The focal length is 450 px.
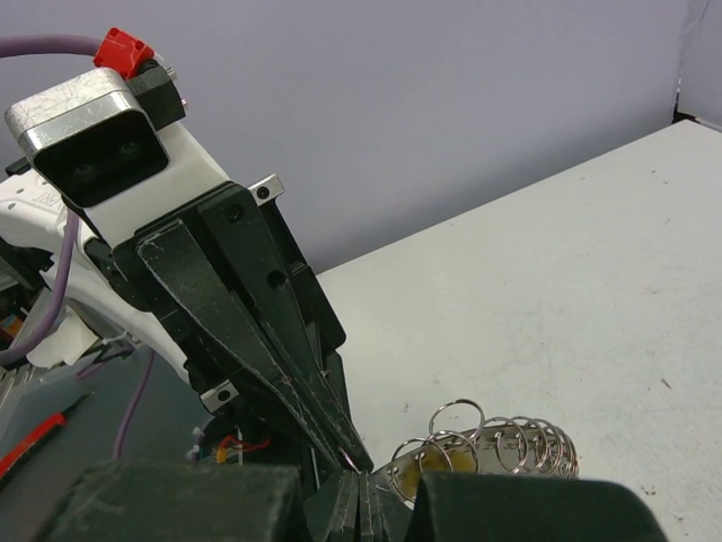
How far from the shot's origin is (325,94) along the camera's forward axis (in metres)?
0.624

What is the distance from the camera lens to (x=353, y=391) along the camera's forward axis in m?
0.542

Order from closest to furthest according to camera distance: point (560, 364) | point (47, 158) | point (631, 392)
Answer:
1. point (47, 158)
2. point (631, 392)
3. point (560, 364)

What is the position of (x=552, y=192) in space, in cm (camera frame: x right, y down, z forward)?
(30.3, -12.0, 69.1)

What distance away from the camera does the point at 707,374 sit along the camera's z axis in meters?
0.419

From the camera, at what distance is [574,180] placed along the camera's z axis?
0.697 m

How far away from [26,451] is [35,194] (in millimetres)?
420

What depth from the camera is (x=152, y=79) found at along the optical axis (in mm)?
162

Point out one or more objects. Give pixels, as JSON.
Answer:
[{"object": "keyring", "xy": [549, 446]}]

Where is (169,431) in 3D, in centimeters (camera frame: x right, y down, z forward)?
(-25.3, 21.7, 59.0)

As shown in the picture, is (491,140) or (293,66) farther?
(491,140)

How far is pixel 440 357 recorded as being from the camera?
53.4 cm

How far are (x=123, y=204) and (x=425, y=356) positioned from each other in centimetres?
43.0

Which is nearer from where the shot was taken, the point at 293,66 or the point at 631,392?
the point at 631,392

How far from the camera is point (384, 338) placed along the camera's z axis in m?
0.586

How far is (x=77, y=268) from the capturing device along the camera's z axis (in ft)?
1.444

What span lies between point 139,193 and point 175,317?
53mm

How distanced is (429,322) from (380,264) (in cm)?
15.4
